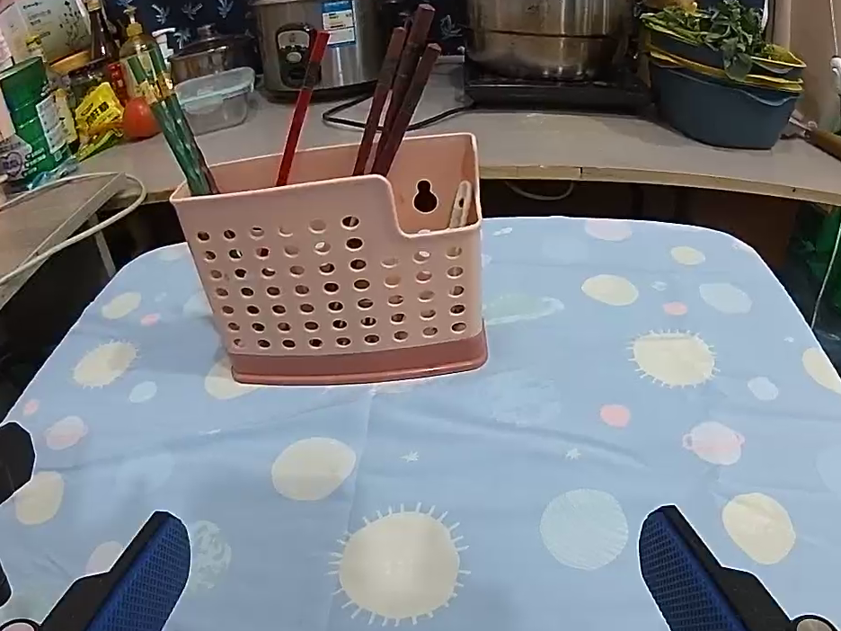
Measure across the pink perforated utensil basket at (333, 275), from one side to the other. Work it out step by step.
Actual size ≈ 15.9 cm
Edge pixels: (321, 148), (347, 382)
Apparent size = √((347 - 321)² + (382 - 148)²) = 235 px
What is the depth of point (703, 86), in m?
0.578
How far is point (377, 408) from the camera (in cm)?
35.8
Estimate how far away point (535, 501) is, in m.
0.292
